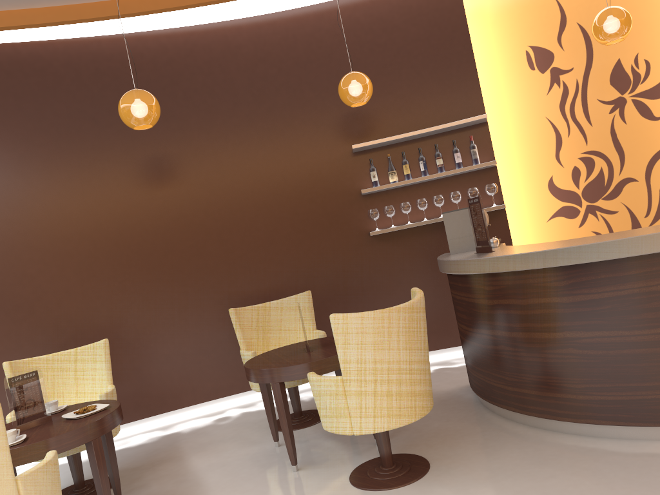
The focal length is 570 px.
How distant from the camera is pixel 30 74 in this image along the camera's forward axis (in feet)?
17.5

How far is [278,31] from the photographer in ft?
19.1

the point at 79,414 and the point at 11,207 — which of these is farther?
the point at 11,207

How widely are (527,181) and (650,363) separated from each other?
11.6ft

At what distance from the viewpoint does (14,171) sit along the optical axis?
523 cm

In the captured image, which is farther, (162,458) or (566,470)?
(162,458)

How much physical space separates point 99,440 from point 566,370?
8.71 ft

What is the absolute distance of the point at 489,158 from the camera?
562cm

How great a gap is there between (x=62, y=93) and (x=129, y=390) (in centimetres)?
289

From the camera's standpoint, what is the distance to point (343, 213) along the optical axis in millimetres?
5836

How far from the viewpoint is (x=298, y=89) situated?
583 cm

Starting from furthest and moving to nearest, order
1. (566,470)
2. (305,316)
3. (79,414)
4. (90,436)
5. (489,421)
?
1. (305,316)
2. (489,421)
3. (79,414)
4. (90,436)
5. (566,470)

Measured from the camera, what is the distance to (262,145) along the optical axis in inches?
228

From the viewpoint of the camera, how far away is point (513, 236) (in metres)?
6.35

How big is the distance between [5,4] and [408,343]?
15.1ft

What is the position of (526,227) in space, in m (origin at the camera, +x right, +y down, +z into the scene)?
(2.16, -0.22, 6.28)

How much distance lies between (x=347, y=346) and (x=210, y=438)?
2326 mm

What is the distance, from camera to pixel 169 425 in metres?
5.41

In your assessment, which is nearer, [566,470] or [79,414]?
[566,470]

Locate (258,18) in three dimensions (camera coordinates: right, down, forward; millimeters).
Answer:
(-724, -2329, 5810)

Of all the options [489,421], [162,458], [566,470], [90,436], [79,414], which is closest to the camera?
[566,470]

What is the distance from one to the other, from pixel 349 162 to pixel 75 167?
8.64 feet

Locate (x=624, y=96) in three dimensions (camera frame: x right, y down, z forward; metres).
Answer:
(2.97, -1.52, 5.75)
